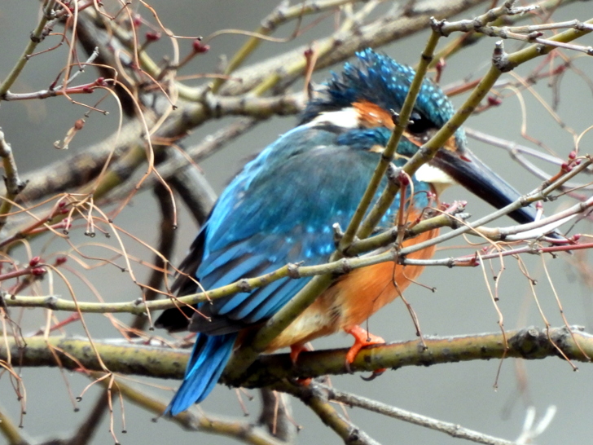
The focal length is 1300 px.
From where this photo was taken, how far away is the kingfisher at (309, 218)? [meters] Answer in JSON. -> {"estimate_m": 0.343}
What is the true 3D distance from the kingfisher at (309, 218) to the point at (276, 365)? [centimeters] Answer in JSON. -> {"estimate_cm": 4.5}
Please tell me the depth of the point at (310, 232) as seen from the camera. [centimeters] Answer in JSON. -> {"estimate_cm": 34.2}
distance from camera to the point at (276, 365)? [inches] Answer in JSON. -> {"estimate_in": 12.6}
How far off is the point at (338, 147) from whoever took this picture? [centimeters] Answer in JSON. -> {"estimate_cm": 35.6}
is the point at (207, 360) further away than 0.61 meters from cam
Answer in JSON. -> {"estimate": false}
